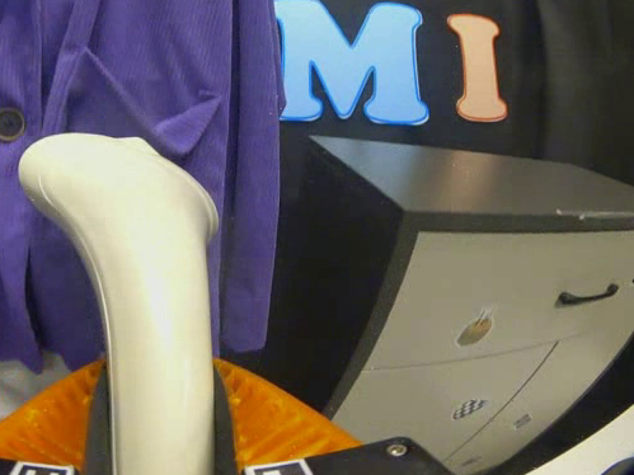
**Estimate how far from the lens the garment steamer at <146, 319> is. [metres] Tell me briefly.**
0.112 meters or so.

**Distance of the spot at pixel <266, 104> from the lens? [metres] Tell me briefly.**
Maybe 0.267 meters.

**Which has more distance from the camera: the spot at pixel <452, 393> or the spot at pixel <285, 18>? Answer in a sentence.**
I'd go with the spot at pixel <285, 18>.

**Which has more distance from the camera: the spot at pixel <1, 380> or the spot at pixel <236, 404>? Answer in a sentence.**
The spot at pixel <1, 380> is the farther one.

**What's the depth of the spot at pixel <424, 65> in this frame? [metres] Answer in a sentence.**
The spot at pixel <424, 65> sits about 0.863 meters away.

**Depth reading at the spot at pixel <99, 434>? [metres] Tell me briefly.**
Roughly 0.086 meters.

